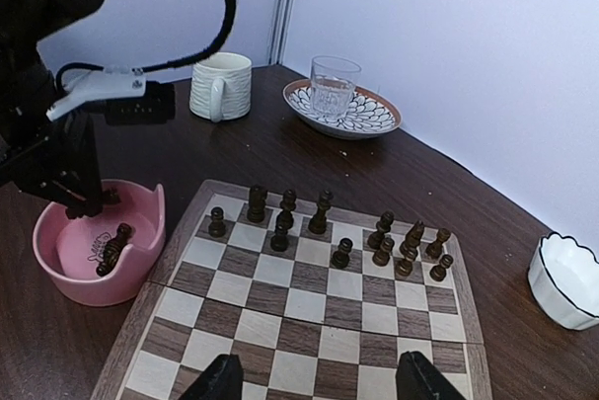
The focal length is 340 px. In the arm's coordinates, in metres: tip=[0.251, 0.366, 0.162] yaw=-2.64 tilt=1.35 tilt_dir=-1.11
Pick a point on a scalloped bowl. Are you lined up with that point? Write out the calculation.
Scalloped bowl: pixel (573, 290)
Going straight down, the gripper lands: below the picture
Gap right in the picture ~ 0.372 m
Gap up in the picture ~ 0.155 m
Picture right, in the arm's axes = (cos(yaw), sin(yaw)) = (cos(-2.64), sin(-2.64)) = (-0.877, -0.481)
Picture up, in the arm's axes = (-sin(yaw), cos(yaw)) = (0.481, -0.877)
Move = gap right * picture right + gap up * picture up = 0.372 * (-0.877, -0.481) + 0.155 * (0.481, -0.877) = (-0.252, -0.315) m
Target = tip + move = (0.251, 0.366) + (-0.252, -0.315) = (-0.001, 0.051) m
Distance to move = sqrt((-0.252)**2 + (-0.315)**2) = 0.403 m
Lined up (within 0.02 m)? 0.403 >= 0.02, so no
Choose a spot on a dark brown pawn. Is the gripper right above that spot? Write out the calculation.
Dark brown pawn: pixel (383, 226)
Going straight down, the gripper lands: below the picture
Gap right in the picture ~ 0.077 m
Gap up in the picture ~ 0.184 m
Picture right, in the arm's axes = (cos(yaw), sin(yaw)) = (cos(-2.64), sin(-2.64)) = (-0.877, -0.481)
Picture up, in the arm's axes = (-sin(yaw), cos(yaw)) = (0.481, -0.877)
Move = gap right * picture right + gap up * picture up = 0.077 * (-0.877, -0.481) + 0.184 * (0.481, -0.877) = (0.021, -0.198) m
Target = tip + move = (0.251, 0.366) + (0.021, -0.198) = (0.272, 0.168) m
Distance to move = sqrt(0.021**2 + (-0.198)**2) = 0.199 m
Lined up (within 0.02 m)? 0.199 >= 0.02, so no
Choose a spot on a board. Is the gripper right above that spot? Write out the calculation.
Board: pixel (320, 333)
Going straight down, the gripper lands: below the picture
Gap right in the picture ~ 0.022 m
Gap up in the picture ~ 0.086 m
Picture right, in the arm's axes = (cos(yaw), sin(yaw)) = (cos(-2.64), sin(-2.64)) = (-0.877, -0.481)
Picture up, in the arm's axes = (-sin(yaw), cos(yaw)) = (0.481, -0.877)
Move = gap right * picture right + gap up * picture up = 0.022 * (-0.877, -0.481) + 0.086 * (0.481, -0.877) = (0.022, -0.086) m
Target = tip + move = (0.251, 0.366) + (0.022, -0.086) = (0.273, 0.280) m
Distance to move = sqrt(0.022**2 + (-0.086)**2) = 0.089 m
Lined up (within 0.02 m)? 0.089 >= 0.02, so no
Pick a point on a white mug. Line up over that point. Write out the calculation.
White mug: pixel (221, 80)
Going straight down, the gripper lands: below the picture
Gap right in the picture ~ -0.127 m
Gap up in the picture ~ 0.409 m
Picture right, in the arm's axes = (cos(yaw), sin(yaw)) = (cos(-2.64), sin(-2.64)) = (-0.877, -0.481)
Picture up, in the arm's axes = (-sin(yaw), cos(yaw)) = (0.481, -0.877)
Move = gap right * picture right + gap up * picture up = -0.127 * (-0.877, -0.481) + 0.409 * (0.481, -0.877) = (0.308, -0.298) m
Target = tip + move = (0.251, 0.366) + (0.308, -0.298) = (0.559, 0.068) m
Distance to move = sqrt(0.308**2 + (-0.298)**2) = 0.429 m
Lined up to begin with (within 0.02 m)? 0.429 >= 0.02, so no
